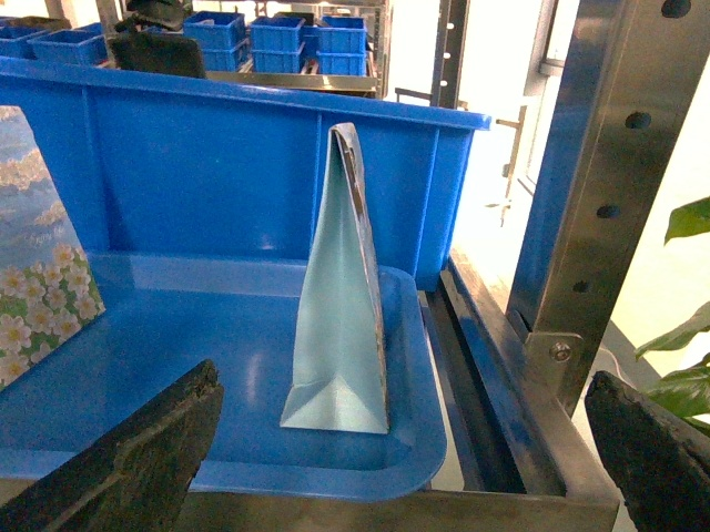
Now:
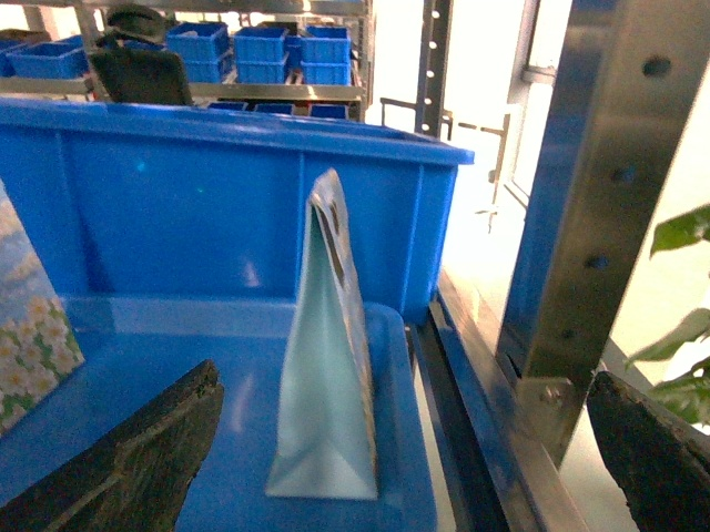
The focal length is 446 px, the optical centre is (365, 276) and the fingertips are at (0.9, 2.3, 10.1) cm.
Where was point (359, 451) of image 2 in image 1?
[372, 386]
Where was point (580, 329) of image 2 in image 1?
[591, 283]
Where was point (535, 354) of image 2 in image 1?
[545, 308]
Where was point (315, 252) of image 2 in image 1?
[334, 184]
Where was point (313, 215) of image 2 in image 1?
[333, 143]
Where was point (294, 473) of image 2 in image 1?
[308, 406]
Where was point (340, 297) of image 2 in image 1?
[358, 230]
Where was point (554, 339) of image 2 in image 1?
[564, 295]
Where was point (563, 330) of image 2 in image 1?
[573, 284]
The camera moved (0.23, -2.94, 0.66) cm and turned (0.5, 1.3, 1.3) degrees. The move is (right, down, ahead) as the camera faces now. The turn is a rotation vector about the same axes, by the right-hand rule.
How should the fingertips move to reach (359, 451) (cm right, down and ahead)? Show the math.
Same point in image 1: (372, 386)
Lens distortion: small
With the camera's turn undone = (372, 386) rotated by (-0.5, -1.3, -1.3) degrees = (364, 390)
Parallax in y = 390 - 451 = -61 px
Pixels from centre = 390 - 276 = 114 px
Depth = (focal length * move down - pixels from centre * move ahead) / parallax = (446 * (-2.94) - 114 * 0.66) / (-61) = (-1311.24 - 75.24) / (-61) = -1386.48 / (-61) = 22.7 cm
Right of the camera = (x - centre x) * depth / focal length = (359 - 365) * 22.7 / 446 = -0.3 cm
Down from the camera = (y - centre y) * depth / focal length = (451 - 276) * 22.7 / 446 = 8.9 cm
Offset = (right, down, depth) - fingertips = (-0.3, 8.9, 22.7) - (0.9, 2.3, 10.1) = (-1.2, 6.6, 12.6) cm
Is that point where the fingertips would close? no
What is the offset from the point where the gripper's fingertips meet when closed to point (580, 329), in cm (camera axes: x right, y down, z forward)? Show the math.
Same point in image 1: (591, 283)
Lens distortion: small
With the camera's turn undone = (591, 283) rotated by (-0.5, -1.3, -1.3) degrees = (579, 282)
Parallax in y = 282 - 329 = -47 px
Pixels from centre = 282 - 276 = 6 px
Depth = (focal length * move down - pixels from centre * move ahead) / parallax = (446 * (-2.94) - 6 * 0.66) / (-47) = (-1311.24 - 3.96) / (-47) = -1315.2 / (-47) = 28.0 cm
Right of the camera = (x - centre x) * depth / focal length = (580 - 365) * 28.0 / 446 = 13.5 cm
Down from the camera = (y - centre y) * depth / focal length = (329 - 276) * 28.0 / 446 = 3.3 cm
Offset = (right, down, depth) - fingertips = (13.5, 3.3, 28.0) - (0.9, 2.3, 10.1) = (12.6, 1.0, 17.9) cm
Is that point where the fingertips would close? no
